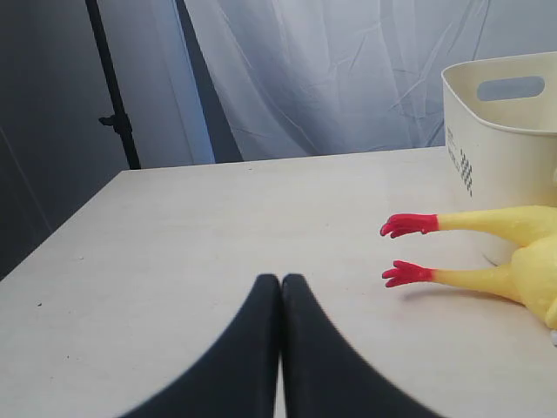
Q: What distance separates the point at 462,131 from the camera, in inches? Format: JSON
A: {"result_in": 15.9}
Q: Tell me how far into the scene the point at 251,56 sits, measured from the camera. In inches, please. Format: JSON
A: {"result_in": 34.3}
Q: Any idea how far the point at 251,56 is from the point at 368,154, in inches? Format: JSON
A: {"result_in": 13.7}
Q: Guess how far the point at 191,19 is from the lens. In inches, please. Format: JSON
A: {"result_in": 34.5}
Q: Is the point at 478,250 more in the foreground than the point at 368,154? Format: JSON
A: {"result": true}
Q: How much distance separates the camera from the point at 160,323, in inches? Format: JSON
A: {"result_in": 16.0}
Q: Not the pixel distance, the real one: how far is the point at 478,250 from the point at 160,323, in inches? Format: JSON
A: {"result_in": 12.5}
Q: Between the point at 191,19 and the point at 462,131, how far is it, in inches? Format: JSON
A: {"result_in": 25.7}
